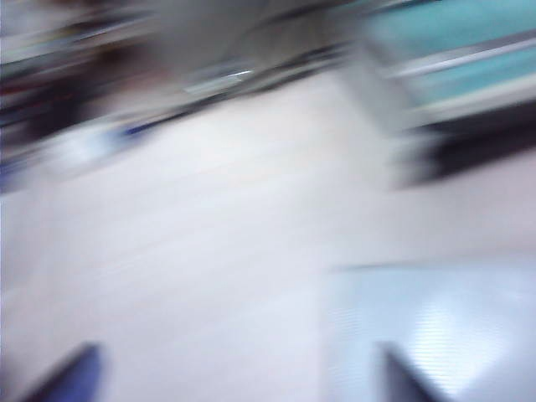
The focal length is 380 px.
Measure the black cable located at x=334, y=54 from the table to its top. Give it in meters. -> 0.045 meters
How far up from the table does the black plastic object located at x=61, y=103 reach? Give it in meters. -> 0.037 meters
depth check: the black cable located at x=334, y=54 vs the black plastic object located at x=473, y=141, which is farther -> the black cable
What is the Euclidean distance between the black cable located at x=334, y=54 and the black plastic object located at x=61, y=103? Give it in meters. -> 0.335 meters
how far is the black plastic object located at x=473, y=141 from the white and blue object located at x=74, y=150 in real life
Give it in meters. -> 0.420 meters
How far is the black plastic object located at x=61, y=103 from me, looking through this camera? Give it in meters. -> 0.443 meters
